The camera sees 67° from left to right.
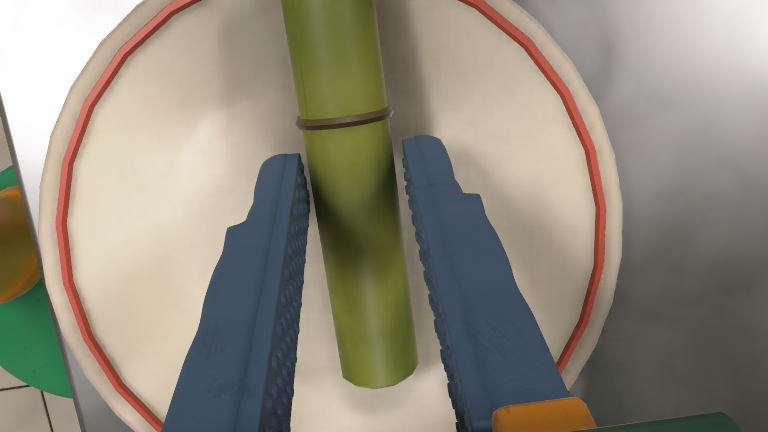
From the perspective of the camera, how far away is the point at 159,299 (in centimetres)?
18.3

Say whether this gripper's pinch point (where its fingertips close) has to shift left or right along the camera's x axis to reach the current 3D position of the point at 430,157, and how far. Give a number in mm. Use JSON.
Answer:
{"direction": "right", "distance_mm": 20}

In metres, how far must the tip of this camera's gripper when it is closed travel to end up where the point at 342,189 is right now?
0.018

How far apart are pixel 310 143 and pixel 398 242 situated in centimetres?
3.6

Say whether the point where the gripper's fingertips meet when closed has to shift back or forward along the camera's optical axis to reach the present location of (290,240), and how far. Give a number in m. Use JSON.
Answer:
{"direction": "back", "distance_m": 0.040}

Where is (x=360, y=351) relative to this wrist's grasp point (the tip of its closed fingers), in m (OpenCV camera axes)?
(0.002, 0.051, -0.002)

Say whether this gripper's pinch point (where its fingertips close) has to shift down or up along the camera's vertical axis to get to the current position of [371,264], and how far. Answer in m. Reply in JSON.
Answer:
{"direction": "down", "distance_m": 0.026}

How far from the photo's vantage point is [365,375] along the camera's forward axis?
0.548 ft

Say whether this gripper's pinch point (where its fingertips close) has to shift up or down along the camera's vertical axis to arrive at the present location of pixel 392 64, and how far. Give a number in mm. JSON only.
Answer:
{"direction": "up", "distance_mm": 32}

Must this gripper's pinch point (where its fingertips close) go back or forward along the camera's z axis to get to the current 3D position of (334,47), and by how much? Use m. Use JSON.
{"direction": "back", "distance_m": 0.027}

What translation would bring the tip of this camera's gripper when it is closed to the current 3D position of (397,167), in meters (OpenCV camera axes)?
(0.013, -0.002, 0.016)

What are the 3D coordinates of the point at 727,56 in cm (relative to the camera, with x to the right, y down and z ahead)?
(10.7, -5.0, 18.3)

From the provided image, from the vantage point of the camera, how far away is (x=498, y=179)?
0.181 m

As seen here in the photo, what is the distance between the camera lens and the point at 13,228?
0.657 metres

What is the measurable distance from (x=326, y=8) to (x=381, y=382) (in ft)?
0.334

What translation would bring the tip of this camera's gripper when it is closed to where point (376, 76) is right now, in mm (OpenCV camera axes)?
(6, -23, -19)

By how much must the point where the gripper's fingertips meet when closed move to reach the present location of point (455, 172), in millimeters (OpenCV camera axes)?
(31, -1, 16)

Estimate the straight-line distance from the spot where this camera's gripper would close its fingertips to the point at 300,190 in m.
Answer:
0.023

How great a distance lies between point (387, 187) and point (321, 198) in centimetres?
1.8

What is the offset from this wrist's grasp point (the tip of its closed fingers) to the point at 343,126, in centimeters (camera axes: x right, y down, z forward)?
(-0.2, -1.0, -2.2)
